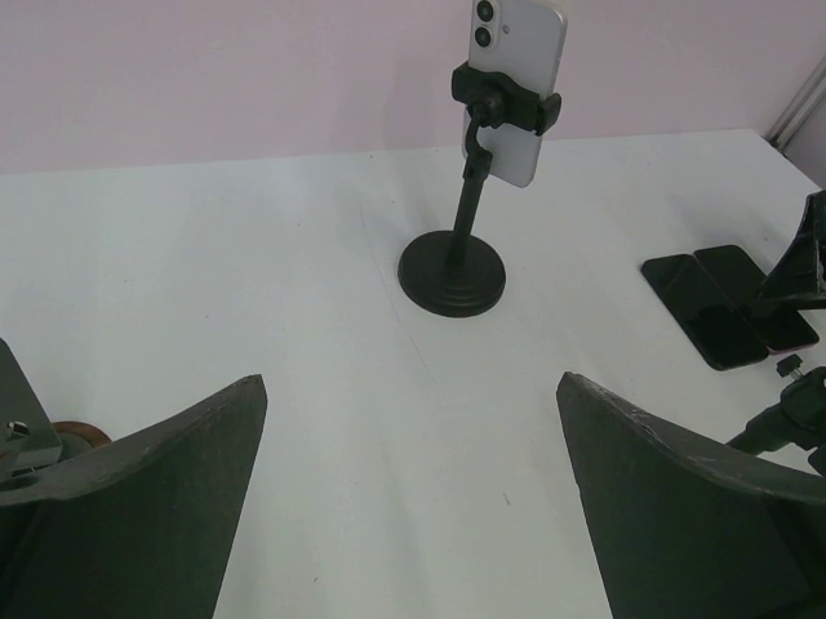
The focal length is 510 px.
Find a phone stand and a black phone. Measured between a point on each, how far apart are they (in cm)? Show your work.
Phone stand: at (452, 274), depth ≈ 51.3 cm
Black phone: at (781, 328), depth ≈ 53.4 cm
Offset in the image plane ≈ 35.9 cm
Depth offset = 53.4 - 51.3 = 2.1 cm
Total distance = √(offset in the image plane² + depth offset²) = √(35.9² + 2.1²) = 36.0 cm
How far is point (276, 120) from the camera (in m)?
0.585
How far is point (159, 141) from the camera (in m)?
0.566
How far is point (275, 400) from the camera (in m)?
0.424
